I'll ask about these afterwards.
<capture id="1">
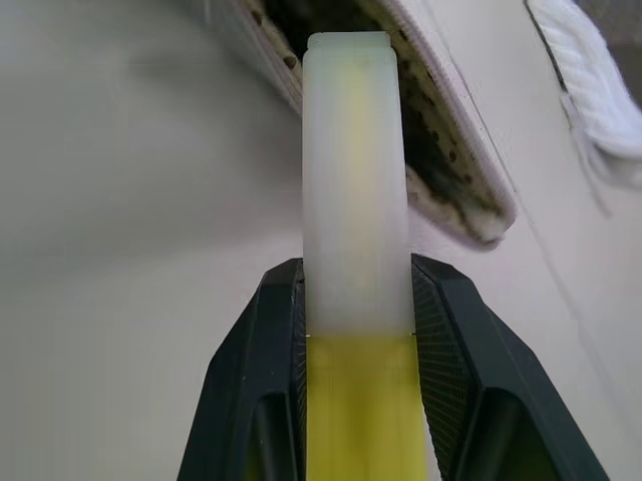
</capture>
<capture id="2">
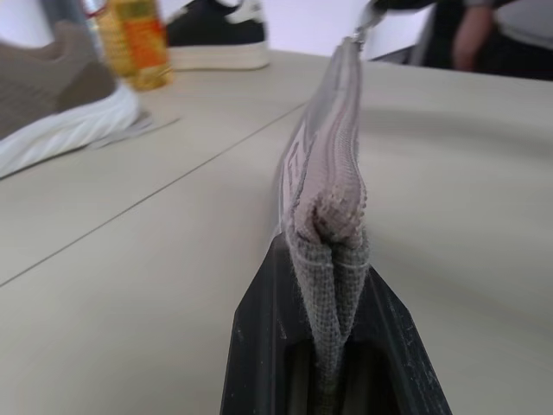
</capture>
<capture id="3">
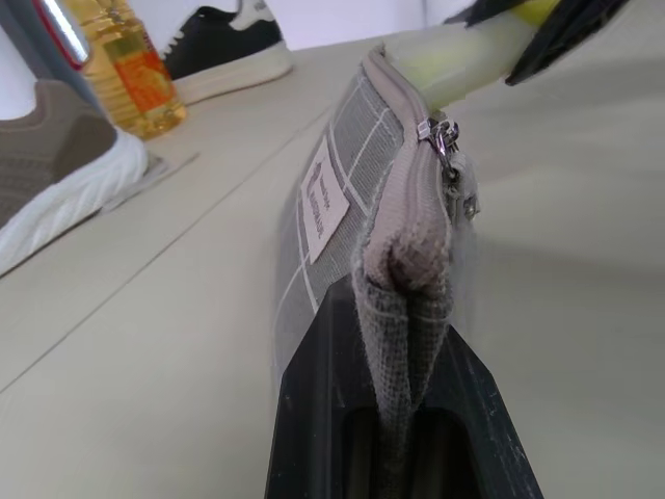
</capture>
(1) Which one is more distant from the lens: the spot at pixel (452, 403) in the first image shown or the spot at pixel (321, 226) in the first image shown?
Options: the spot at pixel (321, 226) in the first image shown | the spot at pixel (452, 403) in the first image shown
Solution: the spot at pixel (321, 226) in the first image shown
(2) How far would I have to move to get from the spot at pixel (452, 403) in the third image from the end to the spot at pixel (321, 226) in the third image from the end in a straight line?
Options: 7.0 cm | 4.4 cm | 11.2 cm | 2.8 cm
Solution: 4.4 cm
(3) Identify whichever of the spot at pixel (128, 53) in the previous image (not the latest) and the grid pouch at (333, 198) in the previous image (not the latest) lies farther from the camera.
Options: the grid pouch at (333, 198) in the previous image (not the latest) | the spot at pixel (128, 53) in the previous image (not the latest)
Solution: the spot at pixel (128, 53) in the previous image (not the latest)
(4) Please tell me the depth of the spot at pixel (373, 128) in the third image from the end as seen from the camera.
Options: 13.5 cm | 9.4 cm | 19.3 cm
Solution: 9.4 cm
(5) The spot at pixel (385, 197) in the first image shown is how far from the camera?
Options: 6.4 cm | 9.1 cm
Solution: 9.1 cm
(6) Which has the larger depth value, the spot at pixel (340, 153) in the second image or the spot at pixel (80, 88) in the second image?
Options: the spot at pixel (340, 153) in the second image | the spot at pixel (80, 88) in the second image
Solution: the spot at pixel (80, 88) in the second image
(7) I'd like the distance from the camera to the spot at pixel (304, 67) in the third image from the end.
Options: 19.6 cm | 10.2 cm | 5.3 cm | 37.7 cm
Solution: 10.2 cm
